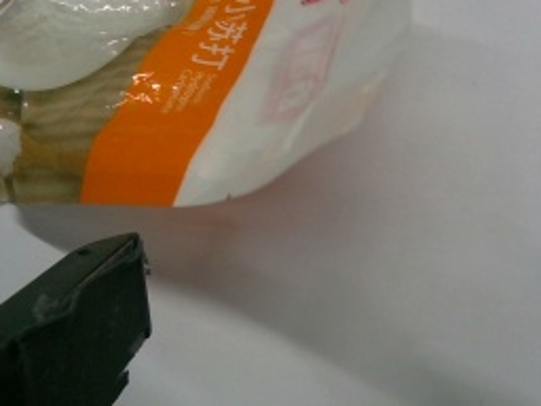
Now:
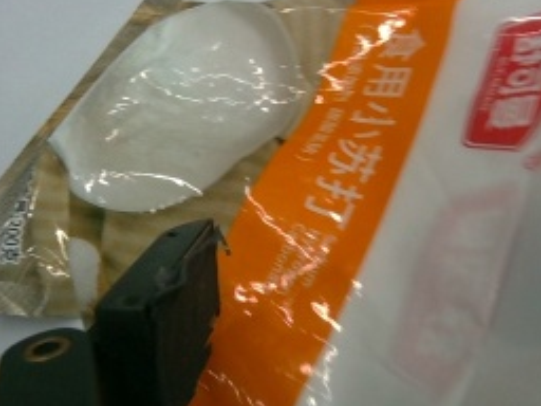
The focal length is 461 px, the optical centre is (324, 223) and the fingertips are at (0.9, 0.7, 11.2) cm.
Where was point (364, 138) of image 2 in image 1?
[234, 19]
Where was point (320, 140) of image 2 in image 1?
[200, 23]
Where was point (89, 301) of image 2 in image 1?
[13, 159]
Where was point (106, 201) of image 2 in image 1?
[22, 84]
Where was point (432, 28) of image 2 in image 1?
out of view
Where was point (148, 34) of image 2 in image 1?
out of view
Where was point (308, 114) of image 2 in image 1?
[190, 11]
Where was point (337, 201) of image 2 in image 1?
[215, 55]
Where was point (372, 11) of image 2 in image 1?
out of view
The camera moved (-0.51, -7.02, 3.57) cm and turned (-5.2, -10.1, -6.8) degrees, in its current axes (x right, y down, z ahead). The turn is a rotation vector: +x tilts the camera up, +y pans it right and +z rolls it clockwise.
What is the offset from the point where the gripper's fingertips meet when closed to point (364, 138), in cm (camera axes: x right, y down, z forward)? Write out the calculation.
Match in image 1: (234, 19)
Lens distortion: small
Corrected for the turn = (234, 19) rotated by (5.2, 10.1, 6.8) degrees = (342, -35)
Parallax in y = -35 − 138 = -173 px
Pixels from centre = -35 − 223 = -258 px
Depth = (focal length × move down − pixels from centre × move ahead) ÷ parallax = (461 × (-7.02) − (-258) × 3.57) ÷ (-173) = (-3236.22 − (-921.06)) ÷ (-173) = -2315.16 ÷ (-173) = 13.4 cm
Right of the camera = (x − centre x) × depth ÷ focal length = (364 − 324) × 13.4 ÷ 461 = 1.2 cm
Down from the camera = (y − centre y) × depth ÷ focal length = (138 − 223) × 13.4 ÷ 461 = -2.5 cm
Offset = (right, down, depth) − fingertips = (1.2, -2.5, 13.4) − (0.9, 0.7, 11.2) = (0.3, -3.2, 2.2) cm
Between the fingers? no
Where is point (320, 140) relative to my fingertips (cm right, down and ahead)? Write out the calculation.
Match in image 1: (200, 23)
Lens distortion: small
Corrected for the turn = (200, 23) rotated by (5.2, 10.1, 6.8) degrees = (307, -31)
Parallax in y = -31 − 140 = -171 px
Pixels from centre = -31 − 223 = -254 px
Depth = (focal length × move down − pixels from centre × move ahead) ÷ parallax = (461 × (-7.02) − (-254) × 3.57) ÷ (-171) = (-3236.22 − (-906.78)) ÷ (-171) = -2329.44 ÷ (-171) = 13.6 cm
Right of the camera = (x − centre x) × depth ÷ focal length = (320 − 324) × 13.6 ÷ 461 = -0.1 cm
Down from the camera = (y − centre y) × depth ÷ focal length = (140 − 223) × 13.6 ÷ 461 = -2.4 cm
Offset = (right, down, depth) − fingertips = (-0.1, -2.4, 13.6) − (0.9, 0.7, 11.2) = (-1.0, -3.1, 2.4) cm
Between the fingers? no
